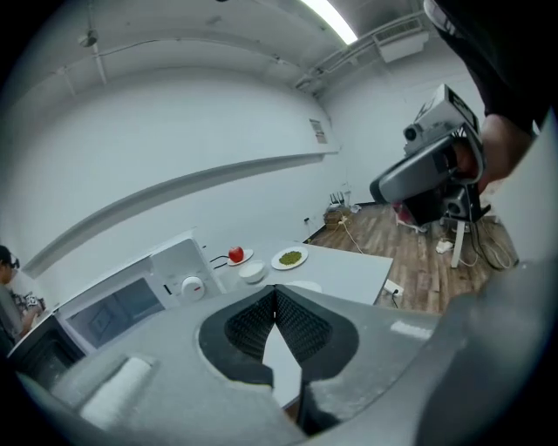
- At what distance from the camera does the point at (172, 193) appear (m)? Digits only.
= 1.095
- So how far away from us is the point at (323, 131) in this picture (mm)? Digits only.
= 2547
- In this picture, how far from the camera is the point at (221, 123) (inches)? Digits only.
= 49.6
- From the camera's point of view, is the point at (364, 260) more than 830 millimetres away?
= no
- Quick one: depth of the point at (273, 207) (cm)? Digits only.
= 183.8
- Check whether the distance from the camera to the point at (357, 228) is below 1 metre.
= no
